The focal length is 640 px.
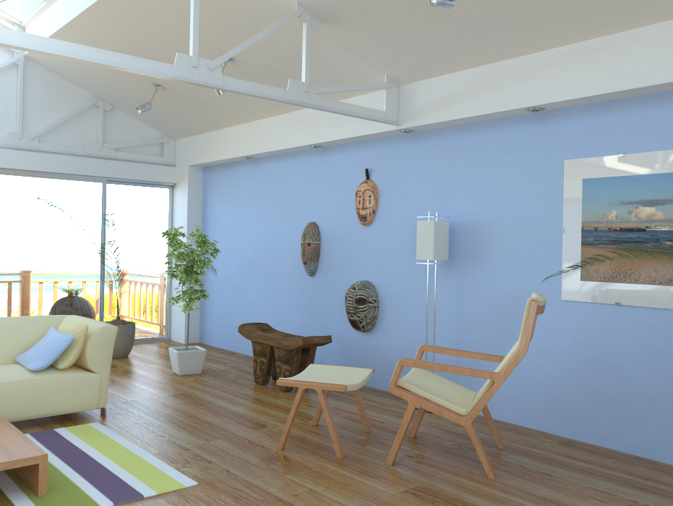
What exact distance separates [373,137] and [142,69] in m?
2.33

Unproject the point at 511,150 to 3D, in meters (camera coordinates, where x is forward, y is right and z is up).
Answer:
(4.60, 1.26, 0.74)

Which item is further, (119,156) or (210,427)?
(119,156)

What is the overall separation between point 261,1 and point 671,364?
3.64 meters

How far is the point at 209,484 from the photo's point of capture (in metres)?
3.32

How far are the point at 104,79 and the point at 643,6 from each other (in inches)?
216

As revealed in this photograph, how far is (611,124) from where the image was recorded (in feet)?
13.2

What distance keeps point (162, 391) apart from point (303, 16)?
10.5ft

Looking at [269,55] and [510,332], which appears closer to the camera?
[510,332]

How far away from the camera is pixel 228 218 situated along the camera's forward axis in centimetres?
757

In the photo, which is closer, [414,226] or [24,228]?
[414,226]

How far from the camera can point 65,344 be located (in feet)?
14.4

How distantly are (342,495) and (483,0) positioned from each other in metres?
2.97

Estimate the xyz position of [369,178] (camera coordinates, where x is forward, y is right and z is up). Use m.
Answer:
(5.73, 0.29, 0.67)

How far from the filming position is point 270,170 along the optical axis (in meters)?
6.92

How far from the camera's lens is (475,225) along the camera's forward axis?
4.84 meters

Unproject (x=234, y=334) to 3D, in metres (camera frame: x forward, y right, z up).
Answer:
(7.44, -1.18, -0.94)

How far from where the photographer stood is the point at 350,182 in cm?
592

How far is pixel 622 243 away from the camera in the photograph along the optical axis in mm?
3969

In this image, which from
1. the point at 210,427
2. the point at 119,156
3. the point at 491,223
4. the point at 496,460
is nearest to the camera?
the point at 496,460

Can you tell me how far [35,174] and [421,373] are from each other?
205 inches

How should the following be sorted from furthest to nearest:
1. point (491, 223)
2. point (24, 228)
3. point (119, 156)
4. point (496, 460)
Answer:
1. point (119, 156)
2. point (24, 228)
3. point (491, 223)
4. point (496, 460)

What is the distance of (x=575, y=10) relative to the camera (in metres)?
3.74
